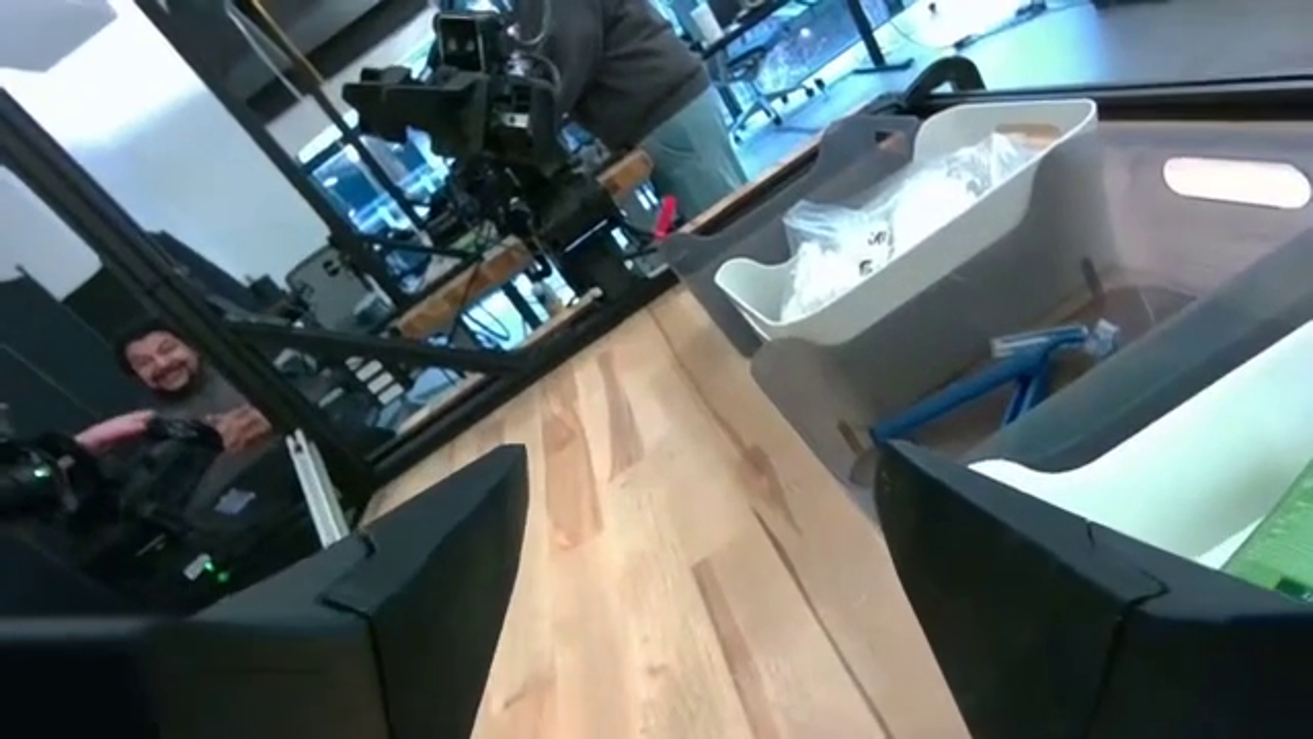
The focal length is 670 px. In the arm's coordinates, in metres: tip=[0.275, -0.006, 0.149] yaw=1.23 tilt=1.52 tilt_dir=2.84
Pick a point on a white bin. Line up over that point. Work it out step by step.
White bin: pixel (753, 284)
Going straight down, the gripper lands: below the picture
Gap right in the picture: about 0.003 m
Gap up in the picture: about 0.338 m
Picture right, in the arm's axes = (cos(yaw), sin(yaw)) = (cos(1.23), sin(1.23)) = (0.334, 0.942)
Picture up, in the arm's axes = (-sin(yaw), cos(yaw)) = (-0.942, 0.334)
Move = gap right * picture right + gap up * picture up = 0.003 * (0.334, 0.942) + 0.338 * (-0.942, 0.334) = (-0.317, 0.116) m
Target = tip + move = (0.275, -0.006) + (-0.317, 0.116) = (-0.042, 0.110) m
Distance to move = sqrt((-0.317)^2 + 0.116^2) = 0.338 m
Lined up before the move (within 0.02 m)? 0.338 >= 0.02, so no
